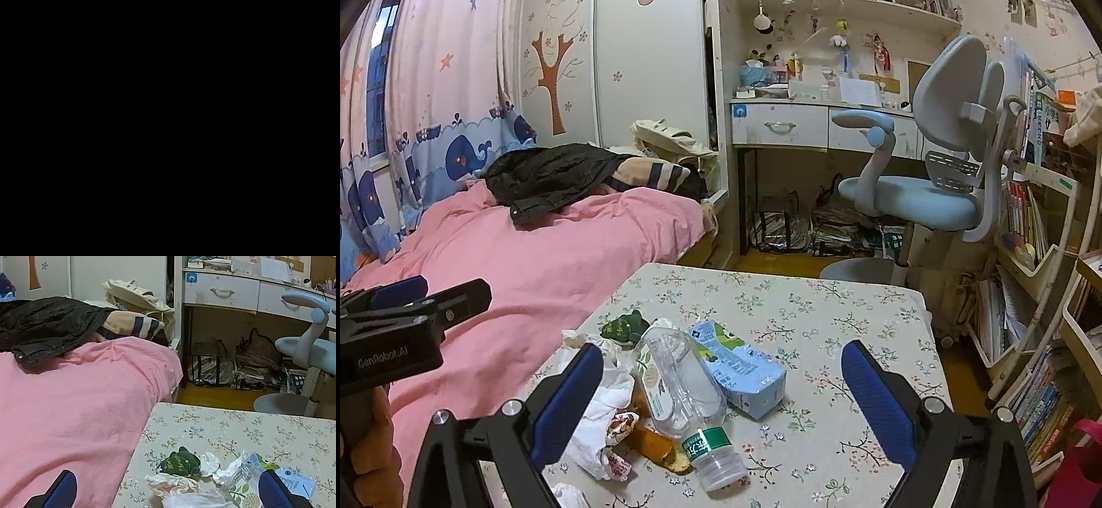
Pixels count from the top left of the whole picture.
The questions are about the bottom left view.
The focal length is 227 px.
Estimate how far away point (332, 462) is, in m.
0.37
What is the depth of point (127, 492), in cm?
32.2
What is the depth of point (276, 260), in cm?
128.0
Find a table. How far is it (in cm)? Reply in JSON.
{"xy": [296, 435], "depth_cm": 44.5}
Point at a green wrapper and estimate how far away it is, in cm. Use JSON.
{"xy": [181, 459], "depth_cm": 35.4}
